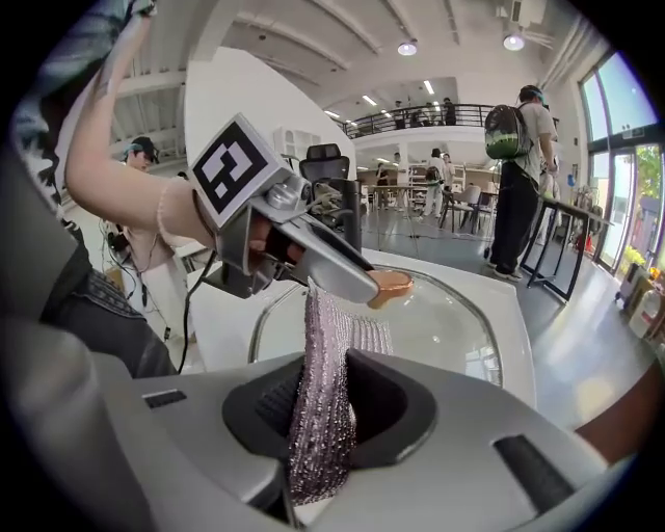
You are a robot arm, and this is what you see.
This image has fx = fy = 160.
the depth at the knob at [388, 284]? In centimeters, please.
14.3

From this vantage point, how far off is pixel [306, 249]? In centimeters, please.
11.0

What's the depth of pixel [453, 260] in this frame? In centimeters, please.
137.3

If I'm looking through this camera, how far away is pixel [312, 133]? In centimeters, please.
248.8

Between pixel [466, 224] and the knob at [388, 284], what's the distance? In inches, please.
135.0

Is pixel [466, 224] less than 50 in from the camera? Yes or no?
No

